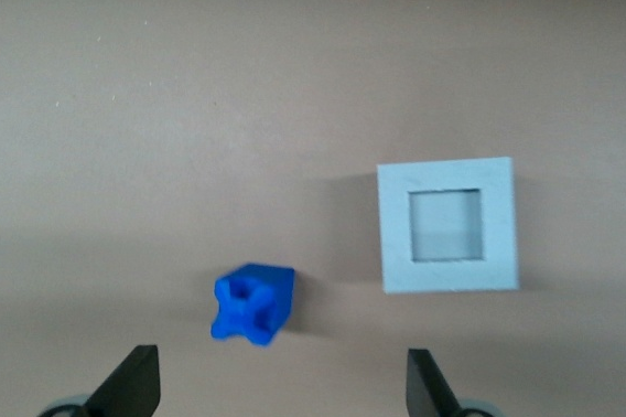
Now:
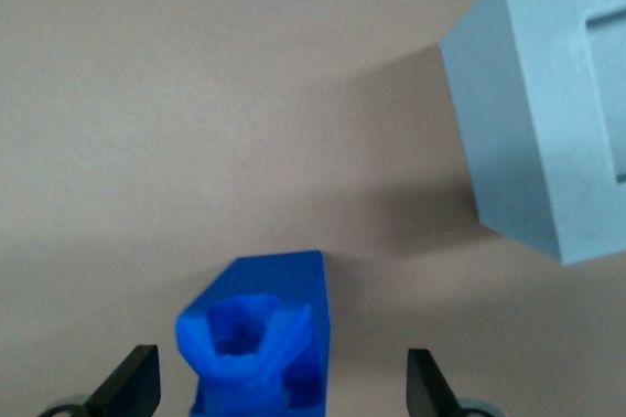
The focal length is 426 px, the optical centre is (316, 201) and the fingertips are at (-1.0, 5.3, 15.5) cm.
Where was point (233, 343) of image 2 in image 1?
[238, 295]
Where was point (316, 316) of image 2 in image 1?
[279, 295]
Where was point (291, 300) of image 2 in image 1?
[268, 284]
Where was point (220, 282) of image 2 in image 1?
[239, 271]
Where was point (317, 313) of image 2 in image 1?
[280, 294]
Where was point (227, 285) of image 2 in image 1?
[241, 272]
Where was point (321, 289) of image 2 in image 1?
[288, 287]
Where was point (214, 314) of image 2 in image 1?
[232, 283]
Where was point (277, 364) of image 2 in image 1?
[254, 308]
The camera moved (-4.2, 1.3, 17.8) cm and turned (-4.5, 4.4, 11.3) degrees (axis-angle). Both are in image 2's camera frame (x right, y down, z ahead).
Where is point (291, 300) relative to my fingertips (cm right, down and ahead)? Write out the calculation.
In image 1: (268, 284)
Lens distortion: small
With the camera's turn undone = (268, 284) rotated by (4.5, -4.4, -11.3) degrees = (250, 262)
Disparity in x = 250 - 291 = -41 px
Pixels from centre = 250 - 316 = -66 px
Depth = (focal length * move right - pixels from centre * move ahead) / disparity = (426 * (-4.2) - (-66) * 17.8) / (-41) = (-1789.2 - (-1174.8)) / (-41) = -614.4 / (-41) = 15.0 cm
Right of the camera = (x - centre x) * depth / focal length = (291 - 316) * 15.0 / 426 = -0.9 cm
Down from the camera = (y - centre y) * depth / focal length = (300 - 201) * 15.0 / 426 = 3.5 cm
Offset = (right, down, depth) - fingertips = (-0.9, 3.5, 15.0) - (-1.0, 5.3, 15.5) = (0.1, -1.8, -0.5) cm
Between the fingers? no
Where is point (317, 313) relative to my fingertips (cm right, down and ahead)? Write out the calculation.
In image 1: (280, 294)
Lens distortion: small
With the camera's turn undone = (280, 294) rotated by (4.5, -4.4, -11.3) degrees = (263, 269)
Disparity in x = 263 - 317 = -54 px
Pixels from centre = 263 - 316 = -53 px
Depth = (focal length * move right - pixels from centre * move ahead) / disparity = (426 * (-4.2) - (-53) * 17.8) / (-54) = (-1789.2 - (-943.4)) / (-54) = -845.8 / (-54) = 15.7 cm
Right of the camera = (x - centre x) * depth / focal length = (317 - 316) * 15.7 / 426 = 0.0 cm
Down from the camera = (y - centre y) * depth / focal length = (313 - 201) * 15.7 / 426 = 4.1 cm
Offset = (right, down, depth) - fingertips = (0.0, 4.1, 15.7) - (-1.0, 5.3, 15.5) = (1.0, -1.2, 0.2) cm
Between the fingers? maybe
